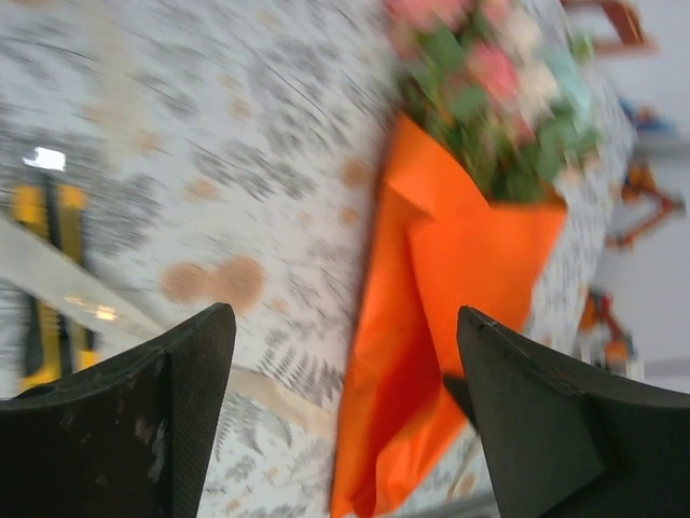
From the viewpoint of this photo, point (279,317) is 36.0cm away.
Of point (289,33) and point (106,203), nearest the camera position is point (106,203).
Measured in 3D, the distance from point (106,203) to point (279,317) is 16.1cm.
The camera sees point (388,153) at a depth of 40.3cm.
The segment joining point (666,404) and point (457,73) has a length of 36.5cm.
